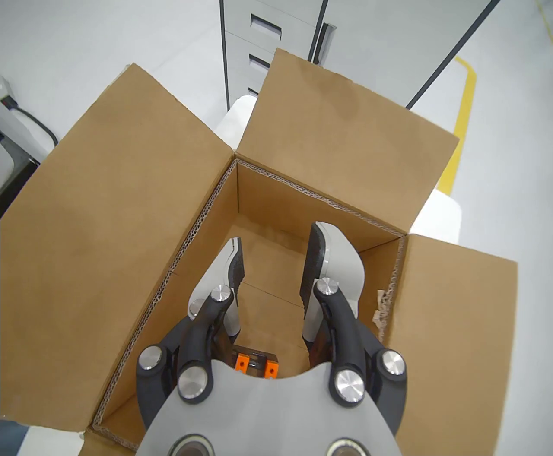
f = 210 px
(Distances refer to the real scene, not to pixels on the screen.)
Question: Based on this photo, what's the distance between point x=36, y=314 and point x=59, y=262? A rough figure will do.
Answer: 0.04 meters

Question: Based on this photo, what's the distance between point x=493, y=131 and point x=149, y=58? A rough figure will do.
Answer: 2.35 meters

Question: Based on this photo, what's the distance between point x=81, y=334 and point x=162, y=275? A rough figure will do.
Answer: 0.07 meters

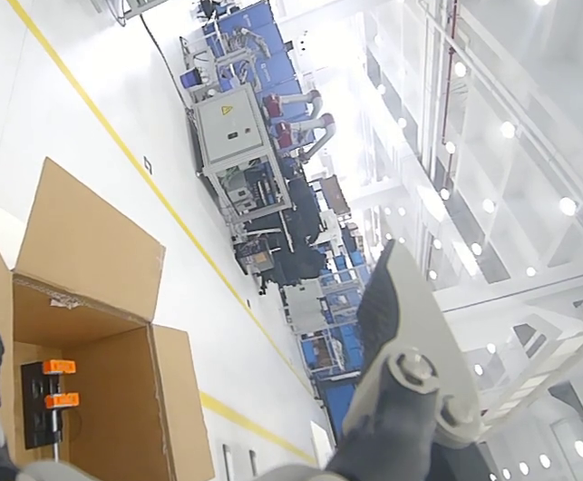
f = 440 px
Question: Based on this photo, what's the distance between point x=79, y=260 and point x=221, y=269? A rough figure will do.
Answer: 4.10 meters

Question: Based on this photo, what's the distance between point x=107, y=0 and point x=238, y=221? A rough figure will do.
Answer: 2.90 meters

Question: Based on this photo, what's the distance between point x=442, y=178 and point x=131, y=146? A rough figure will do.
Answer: 5.75 meters

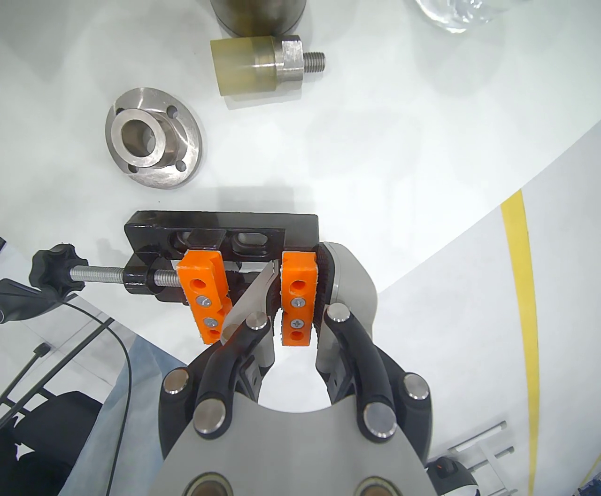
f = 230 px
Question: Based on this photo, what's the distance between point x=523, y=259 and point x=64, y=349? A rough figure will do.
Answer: 2.04 meters

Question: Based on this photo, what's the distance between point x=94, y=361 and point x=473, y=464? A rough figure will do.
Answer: 2.30 meters

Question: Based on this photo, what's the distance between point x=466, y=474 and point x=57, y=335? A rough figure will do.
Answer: 2.20 meters

